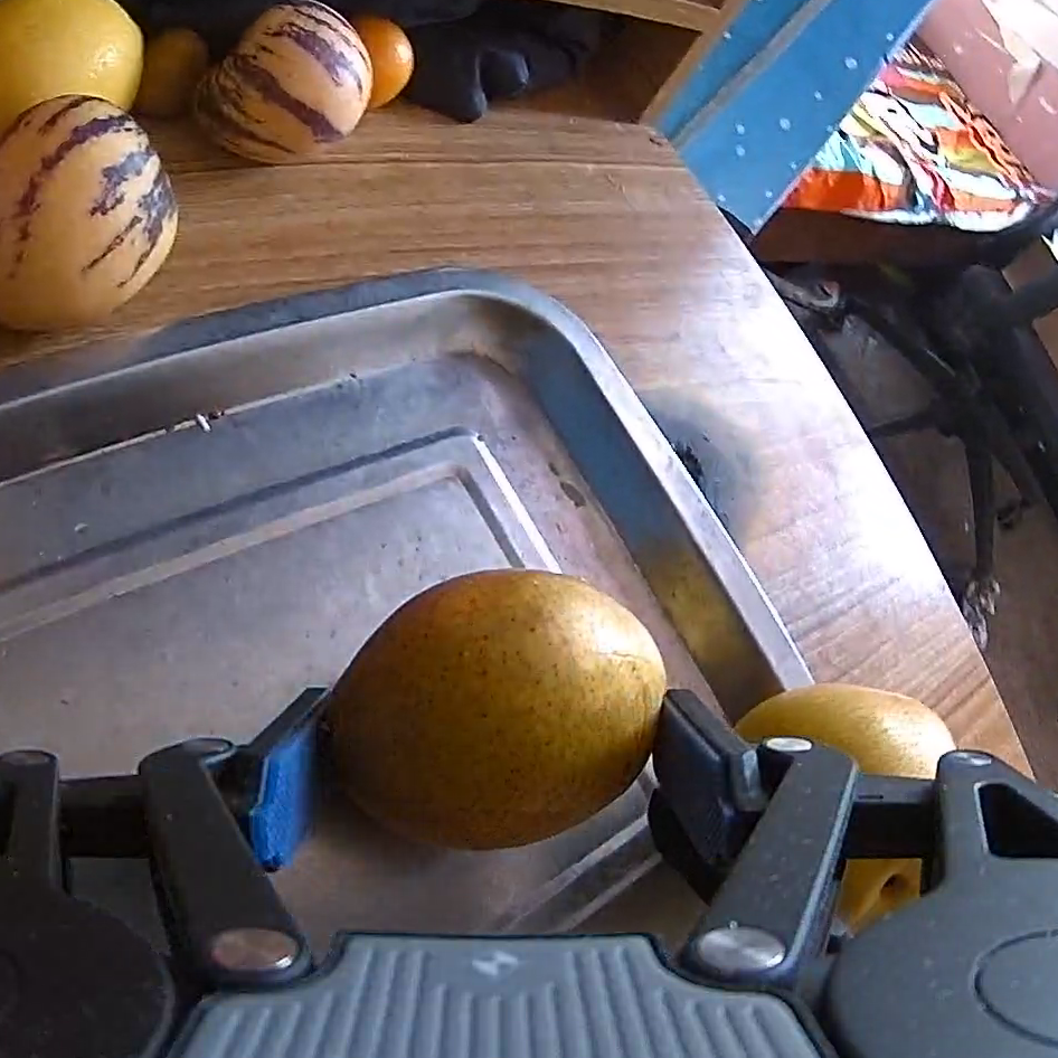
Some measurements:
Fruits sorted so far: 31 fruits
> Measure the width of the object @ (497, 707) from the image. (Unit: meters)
Roughly 0.047 metres.
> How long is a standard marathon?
About 42.2 kilometres.
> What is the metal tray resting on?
The metal tray is on the wooden table.
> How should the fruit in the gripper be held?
Gently, to avoid bruising it.
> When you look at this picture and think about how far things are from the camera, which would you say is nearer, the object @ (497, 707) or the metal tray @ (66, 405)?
The object @ (497, 707).
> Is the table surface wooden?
Yes, it has wood grain.
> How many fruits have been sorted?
31 fruits have been sorted so far.
